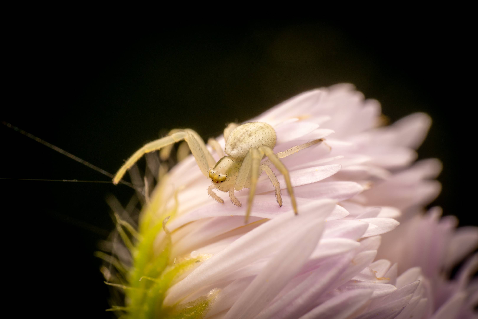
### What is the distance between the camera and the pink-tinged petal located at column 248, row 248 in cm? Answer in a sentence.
The pink-tinged petal located at column 248, row 248 lies at roughly 2.6 centimetres from the camera.

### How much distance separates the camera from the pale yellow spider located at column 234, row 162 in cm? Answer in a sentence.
The camera is separated from the pale yellow spider located at column 234, row 162 by 3.5 centimetres.

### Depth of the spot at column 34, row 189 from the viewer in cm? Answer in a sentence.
The image puts the spot at column 34, row 189 at a depth of 4.4 centimetres.

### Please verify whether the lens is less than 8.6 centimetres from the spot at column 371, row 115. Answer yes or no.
Yes

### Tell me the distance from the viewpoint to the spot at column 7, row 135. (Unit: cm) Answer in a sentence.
The distance between the lens and the spot at column 7, row 135 is 3.9 centimetres.

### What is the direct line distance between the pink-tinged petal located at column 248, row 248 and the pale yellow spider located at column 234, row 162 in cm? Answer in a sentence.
The segment joining the pink-tinged petal located at column 248, row 248 and the pale yellow spider located at column 234, row 162 has a length of 1.0 centimetres.

